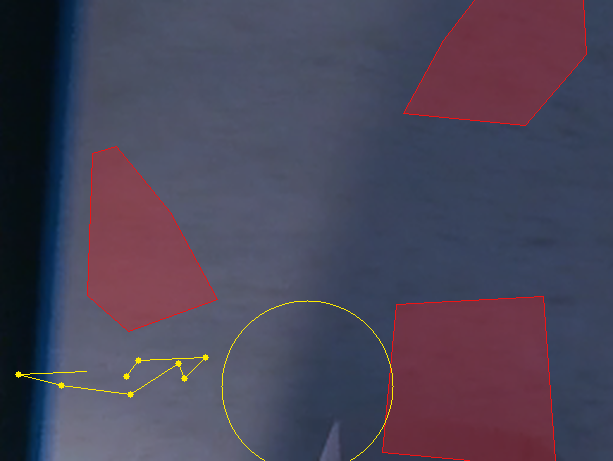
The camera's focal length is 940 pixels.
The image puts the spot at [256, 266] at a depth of 16.0 inches.
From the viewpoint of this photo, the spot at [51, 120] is 28.5 inches away.
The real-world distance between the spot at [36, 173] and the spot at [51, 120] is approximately 1.6 inches.
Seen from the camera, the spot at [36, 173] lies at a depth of 28.2 inches.
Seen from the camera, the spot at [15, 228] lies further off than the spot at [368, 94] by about 14.4 inches.
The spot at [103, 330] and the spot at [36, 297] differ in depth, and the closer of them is the spot at [103, 330].
